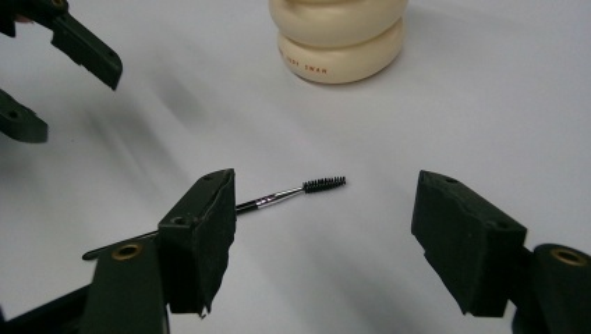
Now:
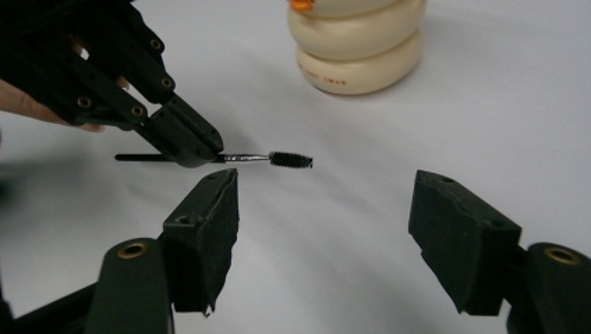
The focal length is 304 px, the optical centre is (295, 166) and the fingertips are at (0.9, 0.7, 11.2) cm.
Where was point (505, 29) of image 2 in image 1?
[486, 24]
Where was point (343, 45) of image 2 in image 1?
[325, 32]
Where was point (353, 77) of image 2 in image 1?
[334, 65]
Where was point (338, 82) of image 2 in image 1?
[318, 70]
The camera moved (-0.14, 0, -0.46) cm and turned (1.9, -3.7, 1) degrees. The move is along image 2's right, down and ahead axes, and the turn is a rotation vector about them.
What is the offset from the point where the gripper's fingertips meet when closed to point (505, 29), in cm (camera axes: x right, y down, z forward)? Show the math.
Same point in image 1: (486, 24)
Lens distortion: small
Corrected for the turn = (486, 24) rotated by (-1.9, 3.7, -1) degrees = (509, 27)
Parallax in x = 509 - 505 = 4 px, too small to triangulate
Depth ≈ 25.3 cm
Right of the camera ≈ 17.7 cm
Down from the camera ≈ -11.6 cm
From the fingertips = (right, down, depth) - fingertips = (17.7, -11.6, 25.3) - (0.9, 0.7, 11.2) = (16.8, -12.3, 14.1) cm
Between the fingers? no
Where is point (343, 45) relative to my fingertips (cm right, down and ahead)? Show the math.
Same point in image 1: (325, 32)
Lens distortion: small
Corrected for the turn = (325, 32) rotated by (-1.9, 3.7, -1) degrees = (342, 42)
Parallax in y = 42 - 45 = -3 px, too small to triangulate
Depth ≈ 20.3 cm
Right of the camera ≈ 3.3 cm
Down from the camera ≈ -8.2 cm
From the fingertips = (right, down, depth) - fingertips = (3.3, -8.2, 20.3) - (0.9, 0.7, 11.2) = (2.4, -8.9, 9.1) cm
Between the fingers? no
